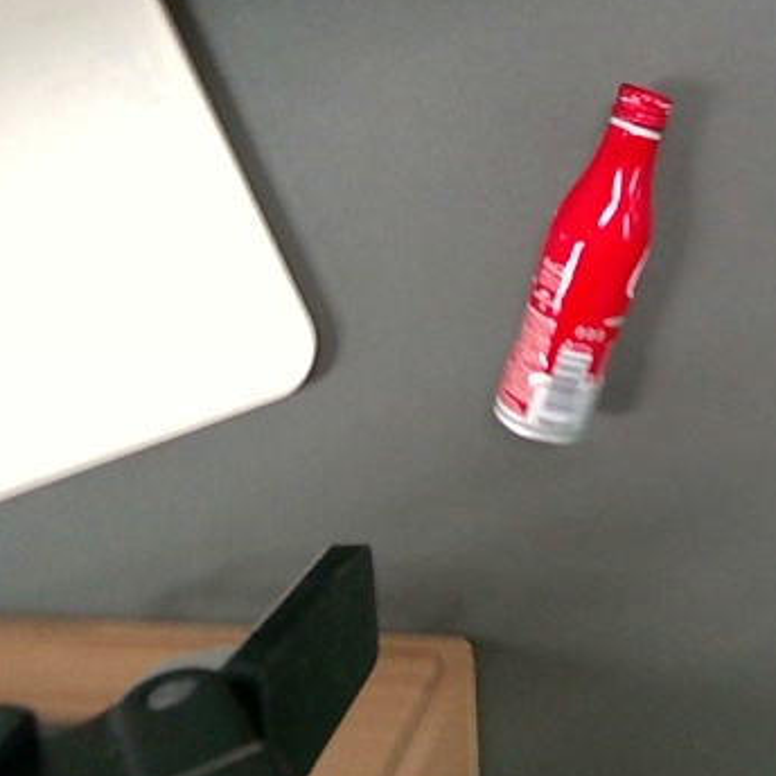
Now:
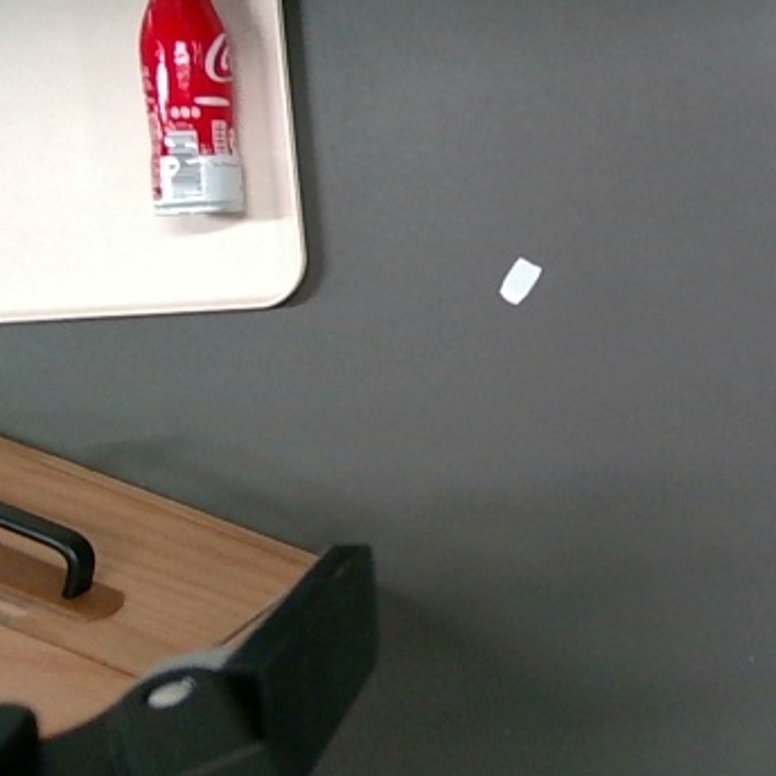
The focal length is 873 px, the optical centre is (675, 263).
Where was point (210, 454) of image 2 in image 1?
[280, 570]
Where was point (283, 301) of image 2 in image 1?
[304, 381]
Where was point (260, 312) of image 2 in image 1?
[283, 402]
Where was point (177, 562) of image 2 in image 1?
hidden
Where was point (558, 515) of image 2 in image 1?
[691, 519]
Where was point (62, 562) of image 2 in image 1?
hidden
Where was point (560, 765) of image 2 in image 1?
[770, 771]
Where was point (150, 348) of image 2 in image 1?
[169, 477]
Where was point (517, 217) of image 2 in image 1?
[545, 205]
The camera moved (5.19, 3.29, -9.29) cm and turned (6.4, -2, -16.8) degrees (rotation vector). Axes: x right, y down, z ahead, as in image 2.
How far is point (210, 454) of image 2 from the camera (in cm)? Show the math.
Match in image 1: (280, 570)
Lens distortion: small
Corrected for the turn = (280, 570) rotated by (-6.4, 2, 16.8) degrees = (214, 548)
Parallax in y = 548 - 454 = 94 px
Pixels from centre = 548 - 263 = 285 px
Depth = (focal length * move down - pixels from centre * move ahead) / parallax = (873 * 3.29 - 285 * (-9.29)) / 94 = (2872.17 - (-2647.65)) / 94 = 5519.82 / 94 = 58.7 cm
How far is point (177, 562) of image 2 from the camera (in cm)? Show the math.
Match in image 1: hidden, so can't triangulate
Estimated depth ≈ 52.9 cm
